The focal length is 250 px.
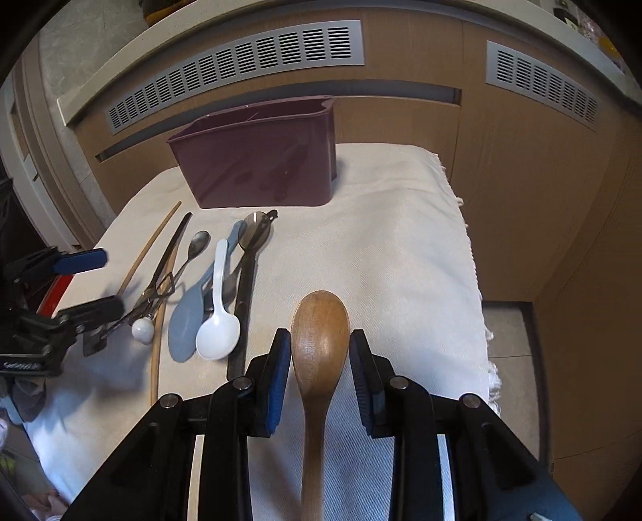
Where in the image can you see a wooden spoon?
[321,329]

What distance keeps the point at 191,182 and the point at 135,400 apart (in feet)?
0.797

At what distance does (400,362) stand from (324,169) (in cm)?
18.6

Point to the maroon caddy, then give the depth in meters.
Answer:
[257,168], 0.230 meters

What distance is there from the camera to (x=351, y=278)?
18.6 centimetres

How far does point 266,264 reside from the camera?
0.210m

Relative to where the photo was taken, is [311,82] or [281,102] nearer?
[281,102]

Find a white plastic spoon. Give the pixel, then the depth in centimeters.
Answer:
(219, 321), 16.7 centimeters

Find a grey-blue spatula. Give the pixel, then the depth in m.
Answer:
[189, 317], 0.168 m

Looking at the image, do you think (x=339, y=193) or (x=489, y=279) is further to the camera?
(x=489, y=279)

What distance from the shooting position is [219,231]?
252 mm

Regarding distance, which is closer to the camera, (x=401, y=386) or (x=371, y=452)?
(x=401, y=386)

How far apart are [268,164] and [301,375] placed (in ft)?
0.648

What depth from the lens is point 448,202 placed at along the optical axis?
235 millimetres

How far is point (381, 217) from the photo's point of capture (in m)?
0.224

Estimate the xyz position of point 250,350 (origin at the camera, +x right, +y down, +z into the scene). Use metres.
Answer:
(-0.047, 0.054, 0.160)

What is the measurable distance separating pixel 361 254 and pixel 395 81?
11.49 inches

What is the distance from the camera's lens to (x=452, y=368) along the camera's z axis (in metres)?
0.129

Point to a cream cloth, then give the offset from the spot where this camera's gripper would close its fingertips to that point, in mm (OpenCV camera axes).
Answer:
(381, 241), offset (52, -63, 75)

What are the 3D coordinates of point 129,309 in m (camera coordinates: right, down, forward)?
(-0.195, 0.038, 0.195)

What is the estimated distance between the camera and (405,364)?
135mm

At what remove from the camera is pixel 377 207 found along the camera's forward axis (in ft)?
0.780
